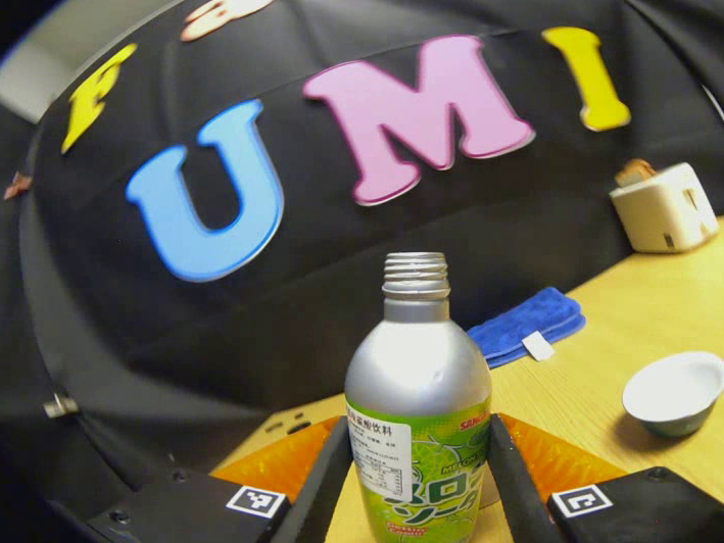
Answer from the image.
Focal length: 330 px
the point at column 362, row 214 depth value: 0.50 m
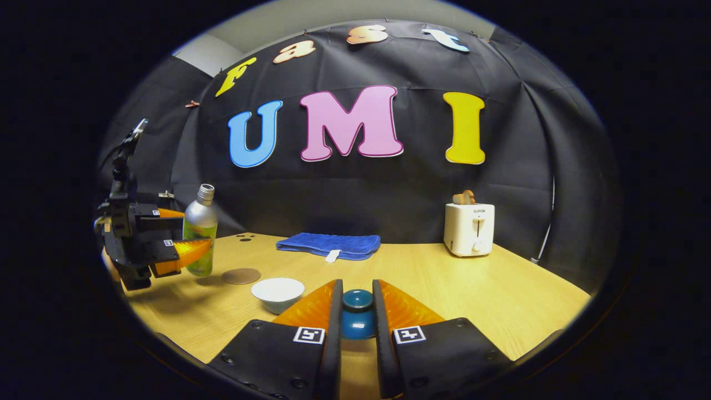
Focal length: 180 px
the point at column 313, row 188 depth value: 0.69 m
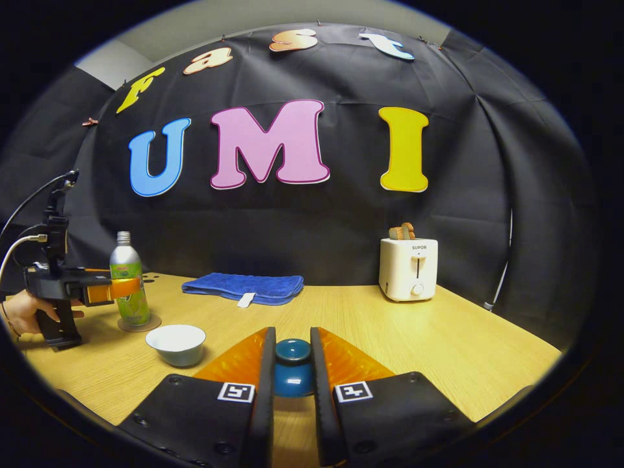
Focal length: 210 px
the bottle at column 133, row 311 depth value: 0.25 m
